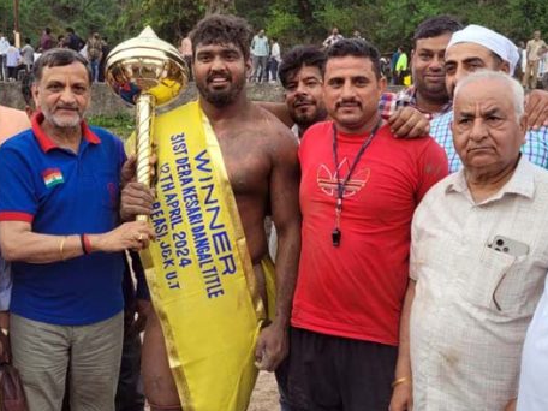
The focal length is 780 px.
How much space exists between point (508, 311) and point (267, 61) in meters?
21.6

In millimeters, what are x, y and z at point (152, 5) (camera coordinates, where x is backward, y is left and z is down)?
(-34068, 5303, -8715)

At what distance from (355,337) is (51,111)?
5.24ft

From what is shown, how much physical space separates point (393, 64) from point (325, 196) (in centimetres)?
2226

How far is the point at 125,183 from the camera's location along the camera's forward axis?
3.49 m

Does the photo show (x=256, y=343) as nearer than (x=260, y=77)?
Yes

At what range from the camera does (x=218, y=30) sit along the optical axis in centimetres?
345

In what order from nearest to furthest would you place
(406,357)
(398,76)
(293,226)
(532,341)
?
(532,341), (406,357), (293,226), (398,76)

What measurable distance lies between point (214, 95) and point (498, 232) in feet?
4.89

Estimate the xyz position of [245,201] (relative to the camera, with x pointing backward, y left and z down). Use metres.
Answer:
(-3.60, 0.13, -0.02)

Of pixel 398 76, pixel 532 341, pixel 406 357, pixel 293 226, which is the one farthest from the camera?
pixel 398 76

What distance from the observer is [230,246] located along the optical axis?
11.7 ft

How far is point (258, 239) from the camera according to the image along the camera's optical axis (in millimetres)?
3653

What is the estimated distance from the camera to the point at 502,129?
264cm

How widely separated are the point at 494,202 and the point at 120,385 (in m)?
2.67

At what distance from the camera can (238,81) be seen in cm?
352

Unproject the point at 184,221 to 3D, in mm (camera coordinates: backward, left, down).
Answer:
(-3606, 413, 75)

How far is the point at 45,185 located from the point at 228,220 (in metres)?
0.82

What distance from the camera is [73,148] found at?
3.41 metres

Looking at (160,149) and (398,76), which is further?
(398,76)

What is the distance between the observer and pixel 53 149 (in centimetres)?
333

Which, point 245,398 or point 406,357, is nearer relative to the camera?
point 406,357

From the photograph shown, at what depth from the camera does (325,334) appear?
3.13 m
